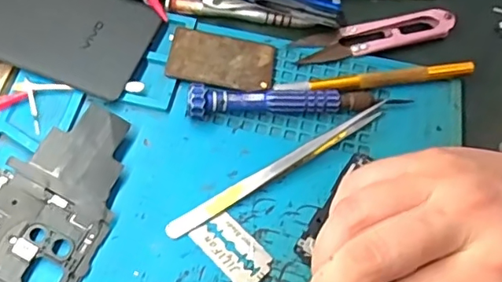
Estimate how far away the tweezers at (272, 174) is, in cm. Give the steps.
Edge pixels: (166, 235), (386, 102)
Physical size across the view ≈ 13.3 cm
Apparent size = sqrt((386 - 166)^2 + (235 - 102)^2) = 257 px
Focal length ≈ 540 px
Depth = focal length * physical size / apparent size = 540 * 13.3 / 257 = 27.9 cm
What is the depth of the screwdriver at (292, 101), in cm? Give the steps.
Edge pixels: (187, 101), (375, 101)
Physical size across the view ≈ 10.3 cm
Apparent size = 375 - 187 = 188 px
Depth = focal length * physical size / apparent size = 540 * 10.3 / 188 = 29.6 cm
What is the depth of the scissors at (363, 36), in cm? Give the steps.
Edge pixels: (294, 46), (453, 13)
Physical size across the view ≈ 9.8 cm
Apparent size = sqrt((453 - 294)^2 + (46 - 13)^2) = 162 px
Depth = focal length * physical size / apparent size = 540 * 9.8 / 162 = 32.7 cm
